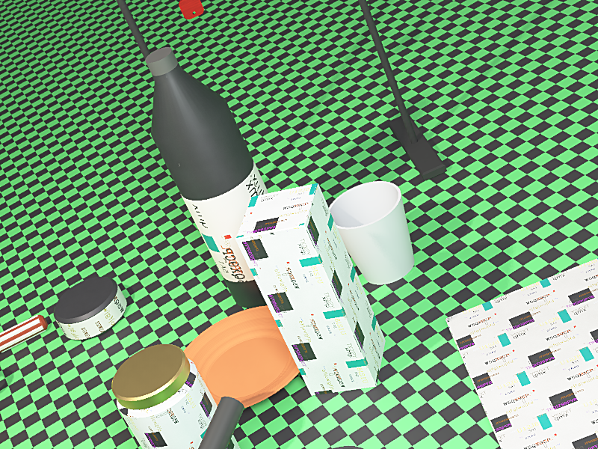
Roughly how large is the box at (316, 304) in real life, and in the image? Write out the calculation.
Actual size ≈ 21.5 cm
Endpoints: (269, 193), (353, 389)
Size in the image = √((353 − 269)² + (389 − 193)²) = 213 px
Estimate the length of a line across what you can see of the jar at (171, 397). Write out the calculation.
Actual size ≈ 7.8 cm
Endpoints: (127, 422), (203, 380)
Size in the image = √((203 − 127)² + (422 − 380)²) = 87 px
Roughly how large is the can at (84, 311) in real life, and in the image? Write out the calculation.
Actual size ≈ 8.4 cm
Endpoints: (59, 326), (120, 290)
Size in the image = √((120 − 59)² + (326 − 290)²) = 71 px
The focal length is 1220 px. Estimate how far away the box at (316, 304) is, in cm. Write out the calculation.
Depth = focal length × actual size / size in the image = 1220 × 21.5 / 213 = 123.1 cm
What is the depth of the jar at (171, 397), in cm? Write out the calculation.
Depth = focal length × actual size / size in the image = 1220 × 7.8 / 87 = 109.4 cm
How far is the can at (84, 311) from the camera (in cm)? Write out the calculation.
Depth = focal length × actual size / size in the image = 1220 × 8.4 / 71 = 144.3 cm
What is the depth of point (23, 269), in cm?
166.3
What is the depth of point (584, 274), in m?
1.20
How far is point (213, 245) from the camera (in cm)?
134.8
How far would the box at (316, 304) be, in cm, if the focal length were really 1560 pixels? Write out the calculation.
Depth = focal length × actual size / size in the image = 1560 × 21.5 / 213 = 157.5 cm
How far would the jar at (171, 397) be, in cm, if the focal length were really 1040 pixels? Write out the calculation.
Depth = focal length × actual size / size in the image = 1040 × 7.8 / 87 = 93.2 cm
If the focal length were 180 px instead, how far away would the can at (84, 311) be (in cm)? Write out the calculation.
Depth = focal length × actual size / size in the image = 180 × 8.4 / 71 = 21.3 cm
